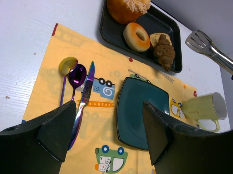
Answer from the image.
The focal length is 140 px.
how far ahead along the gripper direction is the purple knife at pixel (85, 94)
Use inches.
4.8 inches

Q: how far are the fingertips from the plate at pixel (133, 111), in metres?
0.239 metres

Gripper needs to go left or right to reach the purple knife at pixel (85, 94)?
left

